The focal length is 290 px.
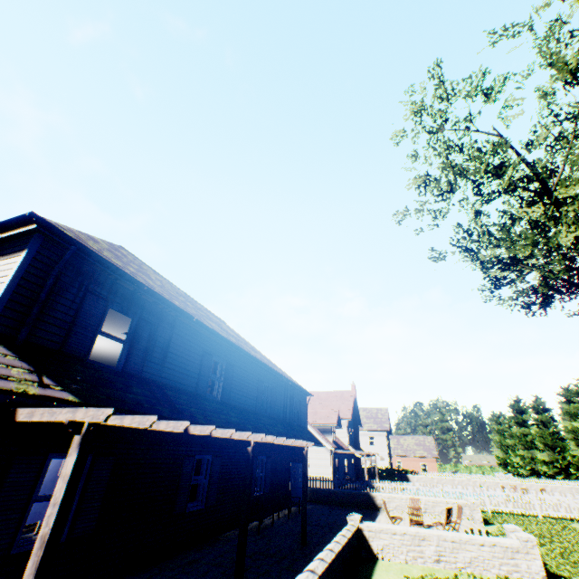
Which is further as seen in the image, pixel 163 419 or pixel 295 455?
pixel 295 455

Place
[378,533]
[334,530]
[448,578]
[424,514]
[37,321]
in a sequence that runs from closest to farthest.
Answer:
[37,321], [448,578], [378,533], [334,530], [424,514]

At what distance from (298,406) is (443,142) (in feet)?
58.9

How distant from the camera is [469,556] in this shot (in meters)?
8.68

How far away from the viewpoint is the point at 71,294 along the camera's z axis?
6.86m

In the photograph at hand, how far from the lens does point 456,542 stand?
8914 mm

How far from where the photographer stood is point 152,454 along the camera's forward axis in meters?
8.41

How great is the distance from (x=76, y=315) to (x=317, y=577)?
7527 millimetres

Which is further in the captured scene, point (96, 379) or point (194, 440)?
point (96, 379)

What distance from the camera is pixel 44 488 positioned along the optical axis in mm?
10859

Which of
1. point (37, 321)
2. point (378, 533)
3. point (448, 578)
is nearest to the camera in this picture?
point (37, 321)

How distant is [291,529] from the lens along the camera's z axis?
12062 millimetres

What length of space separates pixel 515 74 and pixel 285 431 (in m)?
22.1

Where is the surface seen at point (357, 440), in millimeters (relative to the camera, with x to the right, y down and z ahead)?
(9386, 20699, 39781)

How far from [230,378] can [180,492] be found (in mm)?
4440

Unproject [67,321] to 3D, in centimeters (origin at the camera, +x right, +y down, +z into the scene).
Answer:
(-513, 74, 668)

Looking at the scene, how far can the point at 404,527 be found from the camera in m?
9.51

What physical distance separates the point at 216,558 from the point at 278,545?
248 centimetres

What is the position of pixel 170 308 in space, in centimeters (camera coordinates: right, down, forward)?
(-389, 61, 947)

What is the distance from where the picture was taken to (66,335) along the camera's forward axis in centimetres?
659

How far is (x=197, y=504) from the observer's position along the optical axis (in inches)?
408

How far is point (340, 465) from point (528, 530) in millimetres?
18707

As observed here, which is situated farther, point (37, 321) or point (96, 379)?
point (96, 379)
